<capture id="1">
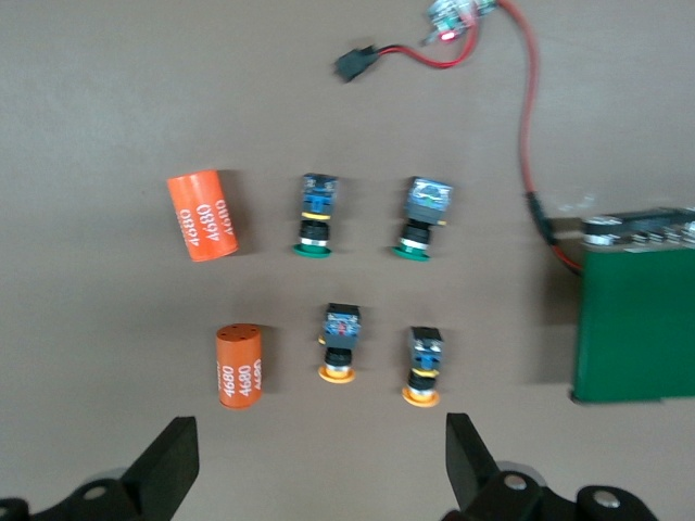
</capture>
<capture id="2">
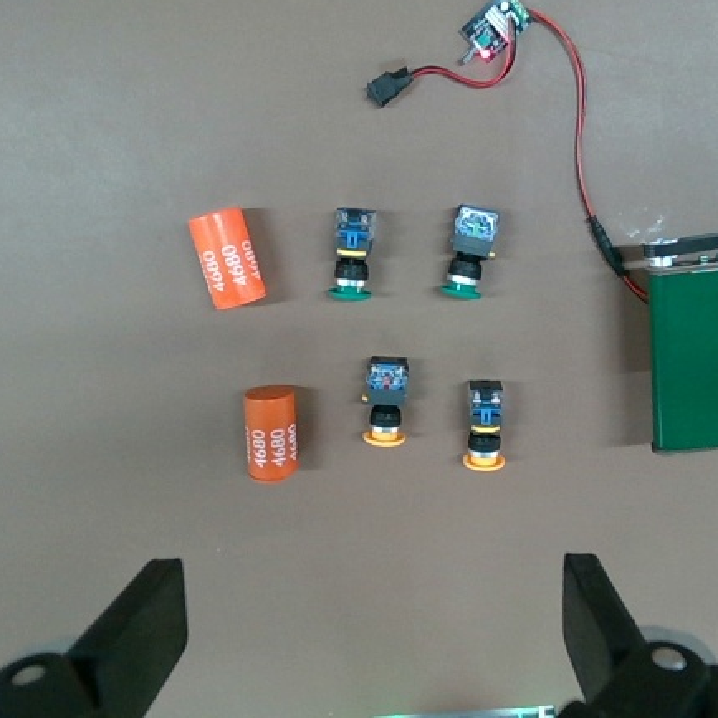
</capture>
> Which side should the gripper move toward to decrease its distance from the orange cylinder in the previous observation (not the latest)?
left
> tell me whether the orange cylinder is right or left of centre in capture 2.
left
